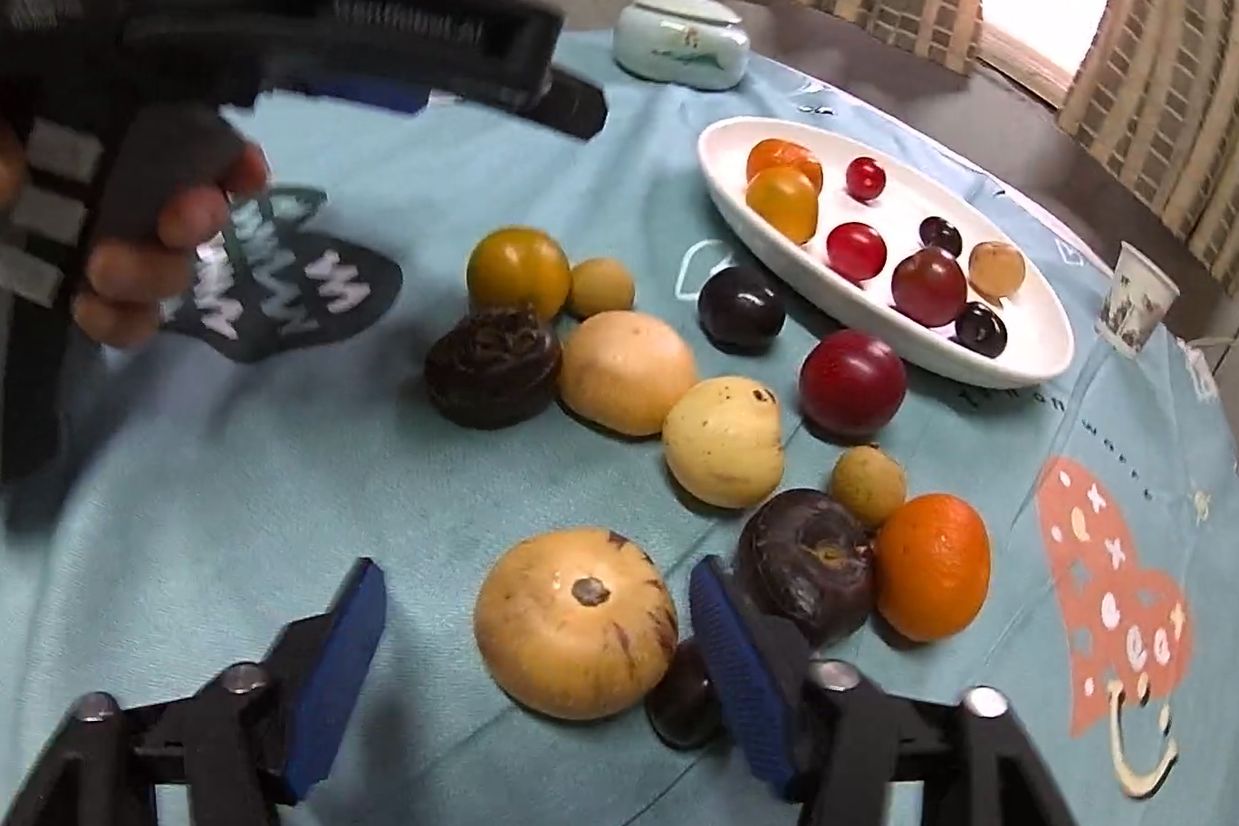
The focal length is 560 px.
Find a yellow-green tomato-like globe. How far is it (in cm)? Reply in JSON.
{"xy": [519, 273], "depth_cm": 18.8}
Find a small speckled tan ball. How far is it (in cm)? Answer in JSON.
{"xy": [868, 483], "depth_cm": 15.3}
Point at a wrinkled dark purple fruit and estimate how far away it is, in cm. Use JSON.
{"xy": [807, 558], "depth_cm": 13.4}
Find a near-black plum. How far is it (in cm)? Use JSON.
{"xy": [741, 309], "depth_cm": 20.2}
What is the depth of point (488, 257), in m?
0.191
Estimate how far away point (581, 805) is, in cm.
10.8
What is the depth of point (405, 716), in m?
0.119
